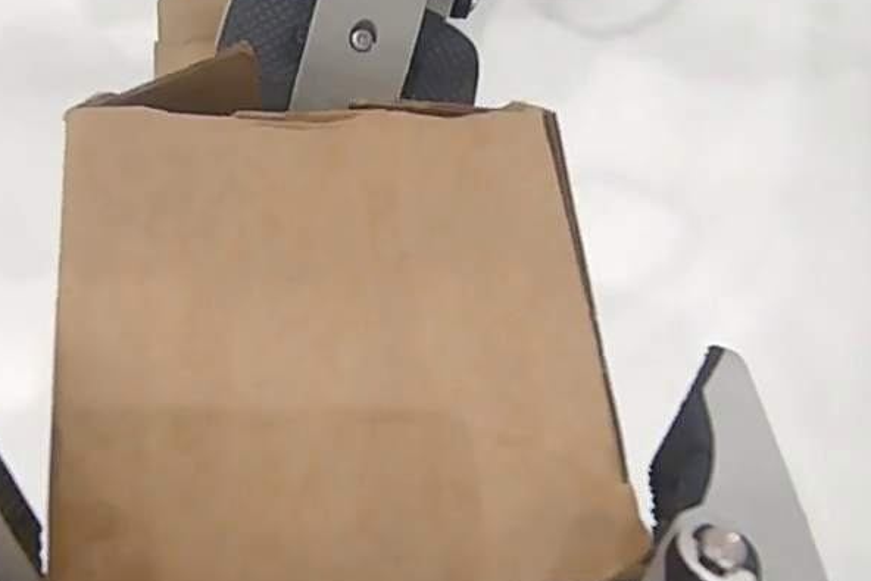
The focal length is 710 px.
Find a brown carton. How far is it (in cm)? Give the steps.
Position in the image: (330, 381)
Edge pixels: (56, 357), (588, 299)
Size in the image = √((588 − 56)² + (357 − 299)²) = 535 px
Real size ≈ 8.2 cm
Distance from the camera = focal length × real size ÷ size in the image = 710 × 8.2 ÷ 535 = 10.9 cm
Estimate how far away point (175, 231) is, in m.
0.107
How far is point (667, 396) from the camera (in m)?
0.193
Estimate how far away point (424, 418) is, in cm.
10.0
